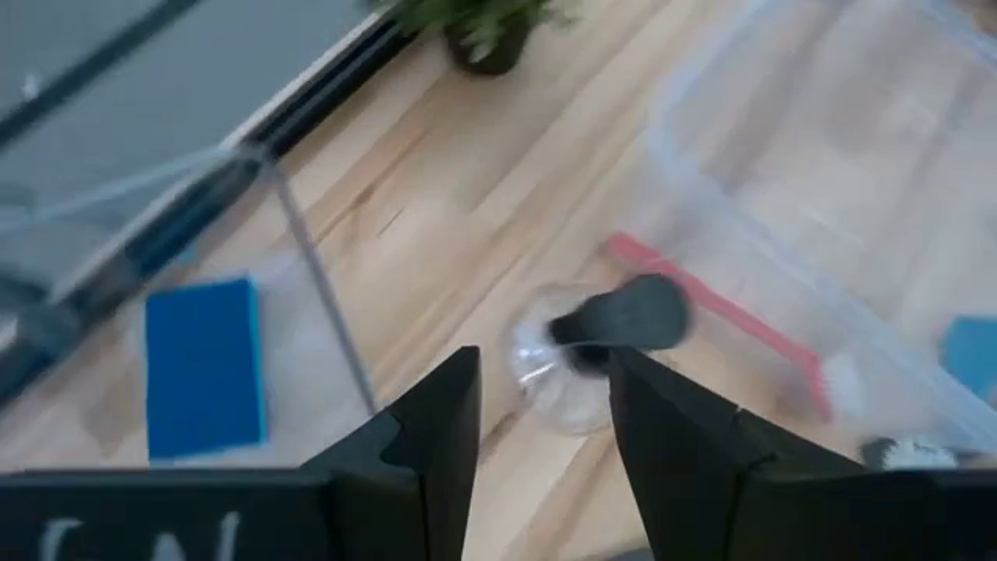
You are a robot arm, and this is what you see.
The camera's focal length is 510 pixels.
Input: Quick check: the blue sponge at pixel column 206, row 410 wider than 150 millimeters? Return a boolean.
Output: false
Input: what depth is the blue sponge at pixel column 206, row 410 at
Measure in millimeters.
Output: about 300 millimeters
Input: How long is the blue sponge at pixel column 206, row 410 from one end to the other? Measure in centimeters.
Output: about 10.1 centimeters
